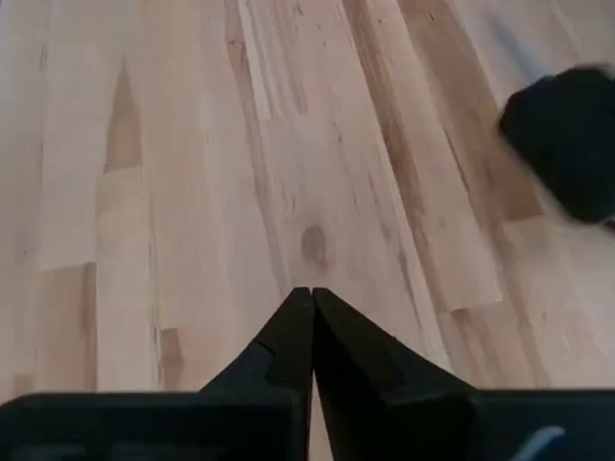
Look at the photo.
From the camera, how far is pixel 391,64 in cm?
It's roughly 32.8 cm from the lens.
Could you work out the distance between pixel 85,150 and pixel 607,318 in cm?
About 37.4 cm apart.
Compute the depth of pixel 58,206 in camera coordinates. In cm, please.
Somewhere near 29.7 cm.
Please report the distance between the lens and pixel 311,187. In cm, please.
Around 29.5 cm.
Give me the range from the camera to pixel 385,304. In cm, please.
Roughly 26.6 cm from the viewpoint.
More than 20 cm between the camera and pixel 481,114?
yes
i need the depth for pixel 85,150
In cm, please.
Approximately 31.3 cm.
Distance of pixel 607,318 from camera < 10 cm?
no
